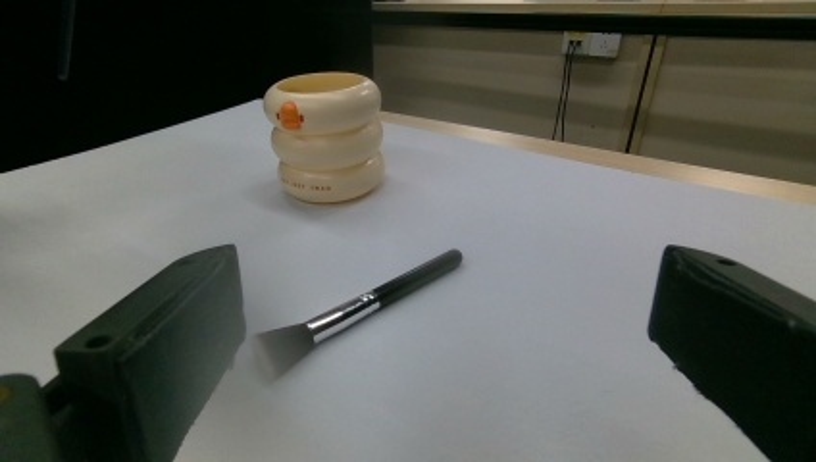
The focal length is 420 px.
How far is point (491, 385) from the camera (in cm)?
21.1
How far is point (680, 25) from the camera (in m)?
0.901
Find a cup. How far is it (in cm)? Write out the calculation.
Location: (326, 137)
Edge pixels: (272, 140), (381, 134)
Apparent size = √((381 − 272)² + (140 − 134)²) = 109 px
True size ≈ 9.6 cm
Depth = focal length × true size ÷ apparent size = 420 × 9.6 ÷ 109 = 37.0 cm
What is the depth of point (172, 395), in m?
0.064
